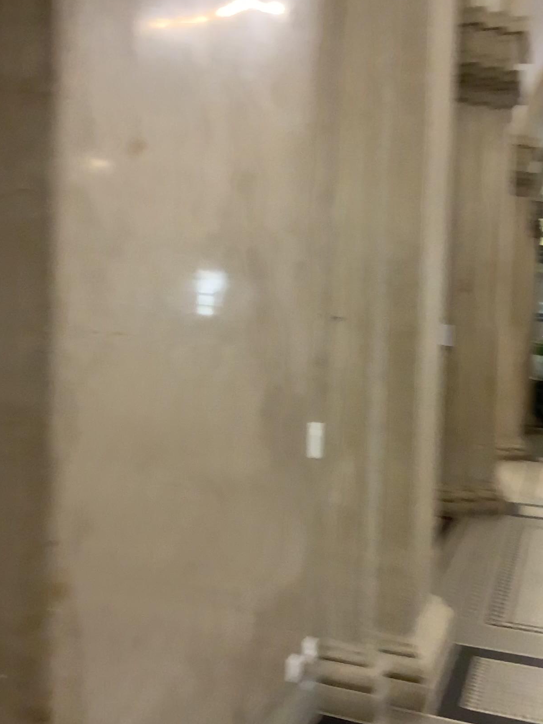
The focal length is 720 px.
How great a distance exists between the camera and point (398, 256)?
10.3 ft

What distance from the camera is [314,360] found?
2844mm

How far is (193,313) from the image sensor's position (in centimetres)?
192

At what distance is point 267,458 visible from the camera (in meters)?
2.44

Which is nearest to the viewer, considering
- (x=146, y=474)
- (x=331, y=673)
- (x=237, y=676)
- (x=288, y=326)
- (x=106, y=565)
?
(x=106, y=565)

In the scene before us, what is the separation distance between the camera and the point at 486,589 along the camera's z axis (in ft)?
15.1

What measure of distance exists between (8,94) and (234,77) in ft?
2.75

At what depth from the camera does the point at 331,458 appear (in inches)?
119

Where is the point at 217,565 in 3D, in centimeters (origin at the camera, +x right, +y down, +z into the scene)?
(-16, 60, 211)

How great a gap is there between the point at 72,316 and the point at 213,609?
106 centimetres

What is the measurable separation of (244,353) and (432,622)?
1.77 m

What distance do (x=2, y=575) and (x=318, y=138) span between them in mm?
2018

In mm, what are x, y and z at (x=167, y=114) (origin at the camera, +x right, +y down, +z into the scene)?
(-255, -602, 1766)

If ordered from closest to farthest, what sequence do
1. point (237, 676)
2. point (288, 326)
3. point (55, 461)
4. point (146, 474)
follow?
point (55, 461)
point (146, 474)
point (237, 676)
point (288, 326)

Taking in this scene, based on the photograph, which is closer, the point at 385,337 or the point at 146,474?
the point at 146,474

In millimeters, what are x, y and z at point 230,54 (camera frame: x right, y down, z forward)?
(-117, -884, 2084)

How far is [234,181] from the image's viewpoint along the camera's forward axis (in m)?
2.13

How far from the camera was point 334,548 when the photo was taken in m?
3.04

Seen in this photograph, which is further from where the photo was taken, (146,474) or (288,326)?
(288,326)

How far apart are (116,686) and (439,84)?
8.96 ft

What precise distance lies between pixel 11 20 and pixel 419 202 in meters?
2.09

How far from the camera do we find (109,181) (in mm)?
1562
